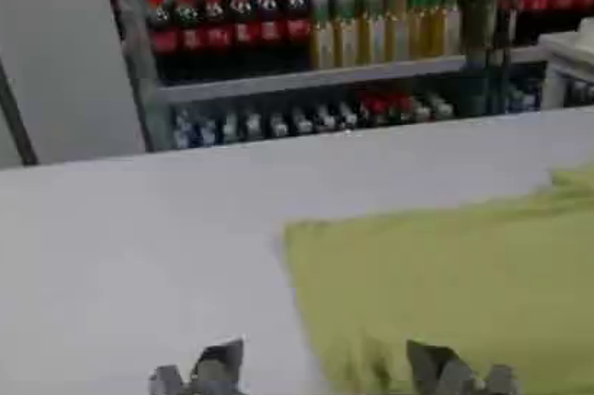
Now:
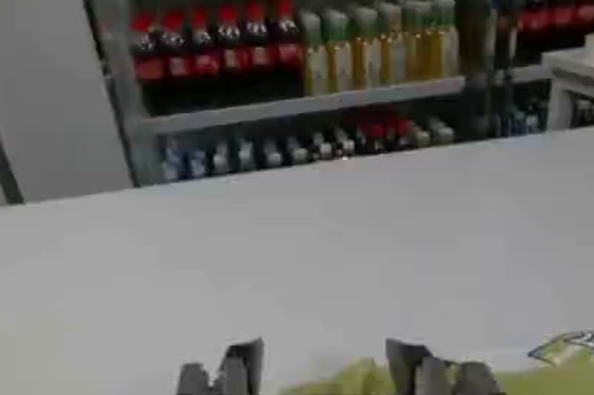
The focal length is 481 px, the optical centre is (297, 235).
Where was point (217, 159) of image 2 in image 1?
[226, 128]
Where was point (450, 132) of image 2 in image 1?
[449, 109]
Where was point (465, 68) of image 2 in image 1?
[466, 48]
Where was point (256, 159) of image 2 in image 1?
[263, 129]
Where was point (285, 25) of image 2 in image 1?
[294, 1]
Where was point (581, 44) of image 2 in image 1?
[576, 28]
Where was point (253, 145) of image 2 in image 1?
[261, 117]
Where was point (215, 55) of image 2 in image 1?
[227, 29]
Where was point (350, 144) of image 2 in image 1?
[353, 118]
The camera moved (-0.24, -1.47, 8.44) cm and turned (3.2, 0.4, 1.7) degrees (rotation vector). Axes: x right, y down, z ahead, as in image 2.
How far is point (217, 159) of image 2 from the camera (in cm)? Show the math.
Match in image 1: (226, 128)
Lens distortion: small
With the camera's turn undone = (226, 128) rotated by (-3.2, -0.4, -1.7) degrees = (221, 158)
Shift in x = 221 - 217 = 4 px, too small to triangulate
Depth by eye ≈ 133.8 cm
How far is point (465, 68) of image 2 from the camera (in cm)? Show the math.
Match in image 1: (466, 48)
Lens distortion: small
With the camera's turn undone = (466, 48) rotated by (-3.2, -0.4, -1.7) degrees = (454, 74)
Shift in x = 454 - 465 = -11 px
Pixels from centre = 454 - 297 = 157 px
Depth = (focal length · move right - pixels from centre · move ahead) / shift = (481 · (-0.24) - 157 · 8.44) / (-11) = (-115.44 - 1325.08) / (-11) = -1440.52 / (-11) = 131.0 cm
